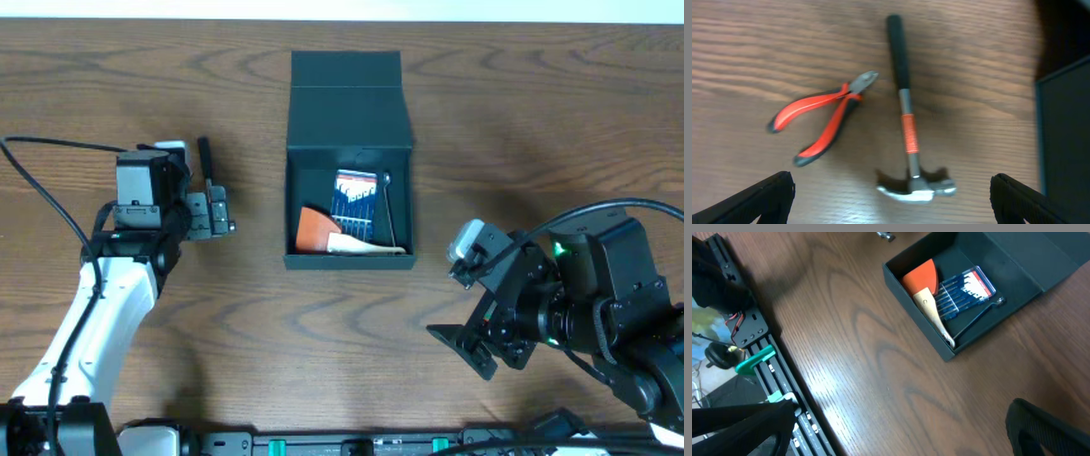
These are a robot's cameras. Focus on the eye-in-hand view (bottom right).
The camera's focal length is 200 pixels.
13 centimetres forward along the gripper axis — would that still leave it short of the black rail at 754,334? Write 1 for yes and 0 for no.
1
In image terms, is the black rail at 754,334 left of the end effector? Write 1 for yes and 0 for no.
1
